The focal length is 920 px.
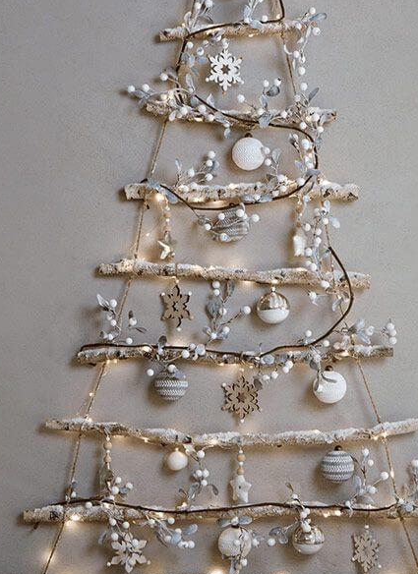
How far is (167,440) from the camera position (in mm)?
2635

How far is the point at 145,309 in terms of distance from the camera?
2.72 m

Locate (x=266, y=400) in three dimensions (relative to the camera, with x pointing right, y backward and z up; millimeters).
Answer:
(165, -2686, -327)

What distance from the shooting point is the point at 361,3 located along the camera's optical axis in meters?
2.70

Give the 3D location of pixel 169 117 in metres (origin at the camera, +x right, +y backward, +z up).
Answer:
(-0.12, -2.68, 0.50)

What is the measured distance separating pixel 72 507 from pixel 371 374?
93cm

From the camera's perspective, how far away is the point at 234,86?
2715 millimetres

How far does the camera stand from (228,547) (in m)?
2.58

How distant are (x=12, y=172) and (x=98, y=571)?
1186mm

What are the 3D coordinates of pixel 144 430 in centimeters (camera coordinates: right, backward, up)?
(-18, -265, -40)

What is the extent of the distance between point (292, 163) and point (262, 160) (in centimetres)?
11

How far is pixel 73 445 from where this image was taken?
272 cm

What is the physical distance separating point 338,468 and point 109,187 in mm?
1043

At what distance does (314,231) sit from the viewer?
268 cm

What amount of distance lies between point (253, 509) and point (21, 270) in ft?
3.16

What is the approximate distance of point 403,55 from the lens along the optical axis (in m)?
2.69

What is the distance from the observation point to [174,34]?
2.70 meters

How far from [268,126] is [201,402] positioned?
830mm
